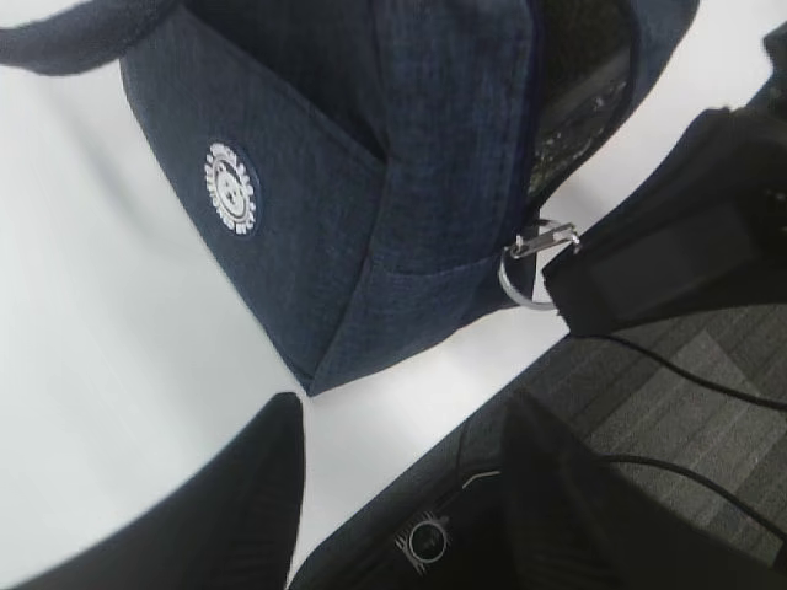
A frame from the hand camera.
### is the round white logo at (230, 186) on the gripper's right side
no

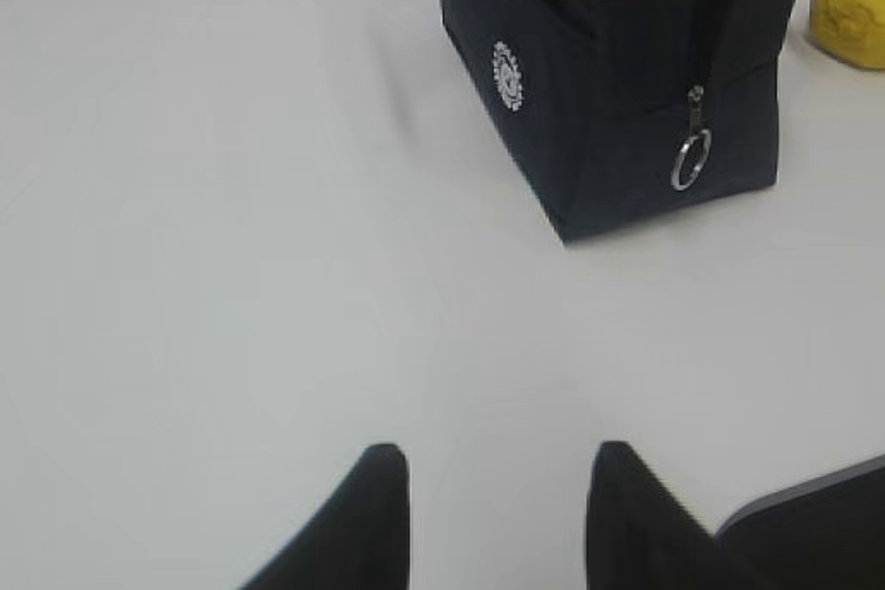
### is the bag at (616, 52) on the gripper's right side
yes

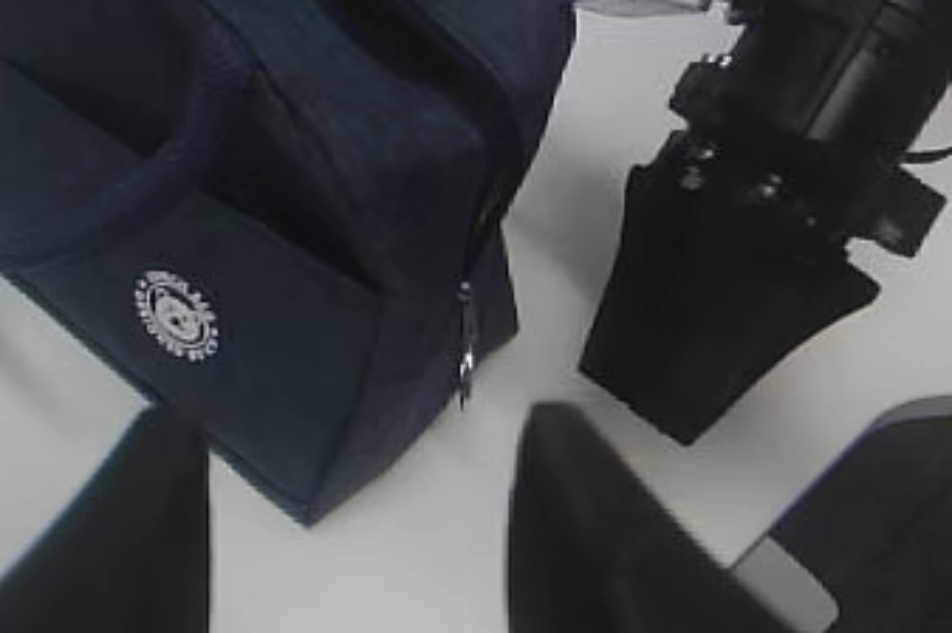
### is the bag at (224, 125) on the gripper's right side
no

